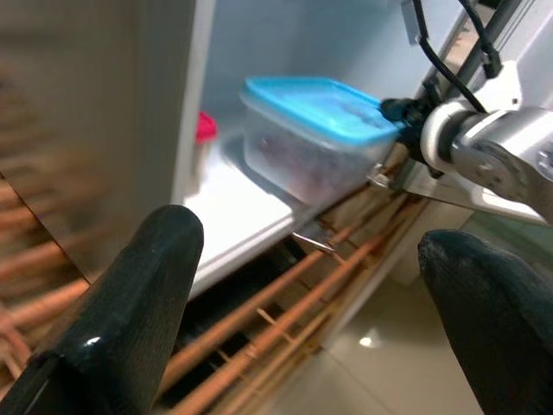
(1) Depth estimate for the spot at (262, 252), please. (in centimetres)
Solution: 35.6 cm
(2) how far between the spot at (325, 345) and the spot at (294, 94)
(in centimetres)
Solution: 79.4 cm
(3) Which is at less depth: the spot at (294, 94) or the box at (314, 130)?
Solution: the box at (314, 130)
